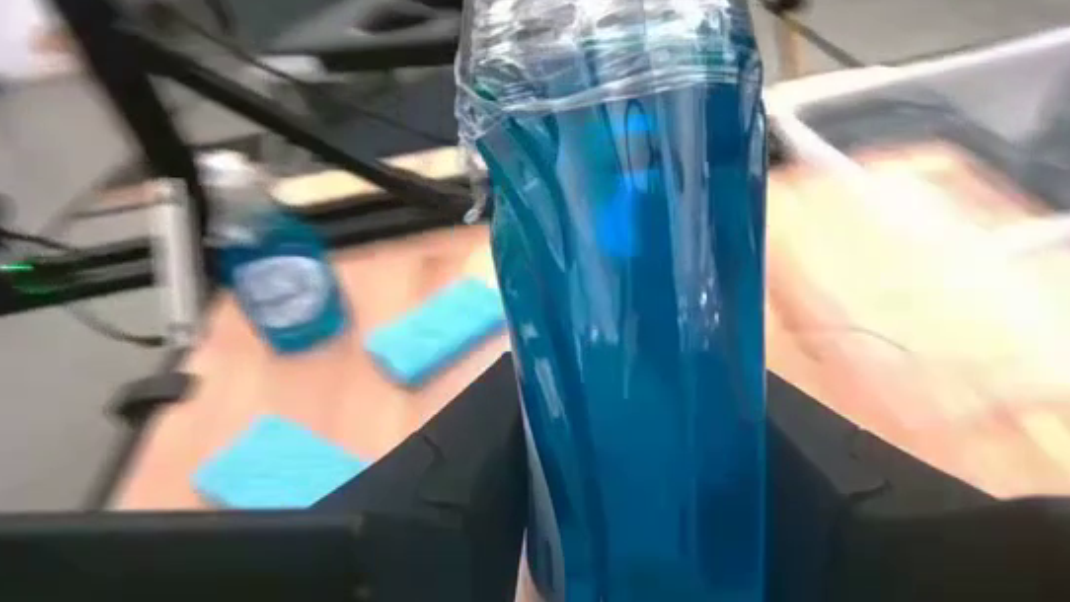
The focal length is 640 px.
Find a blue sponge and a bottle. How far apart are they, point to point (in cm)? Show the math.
Blue sponge: pixel (431, 334), depth ~ 48.7 cm
Bottle: pixel (277, 273), depth ~ 47.9 cm
Difference in the image plane ~ 12.4 cm
Depth difference = 48.7 - 47.9 = 0.8 cm
Distance = sqrt(difference in the image plane**2 + depth difference**2) = sqrt(12.4**2 + 0.8**2) = 12.4 cm
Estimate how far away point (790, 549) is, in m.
0.072
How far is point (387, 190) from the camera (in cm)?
61.2
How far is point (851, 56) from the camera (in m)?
2.852
